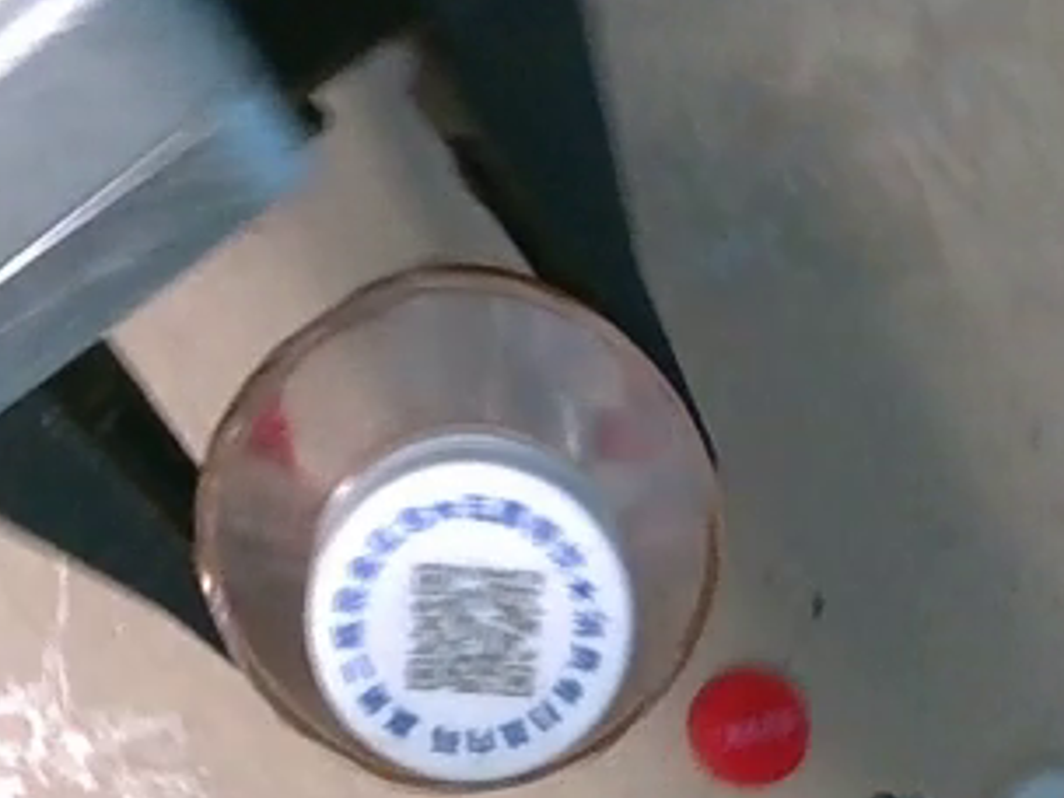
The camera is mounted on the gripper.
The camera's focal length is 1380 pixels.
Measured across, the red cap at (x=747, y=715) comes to 1.2 inches.
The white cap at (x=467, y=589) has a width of 1.1 inches.
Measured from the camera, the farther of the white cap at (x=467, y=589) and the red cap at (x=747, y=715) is the red cap.
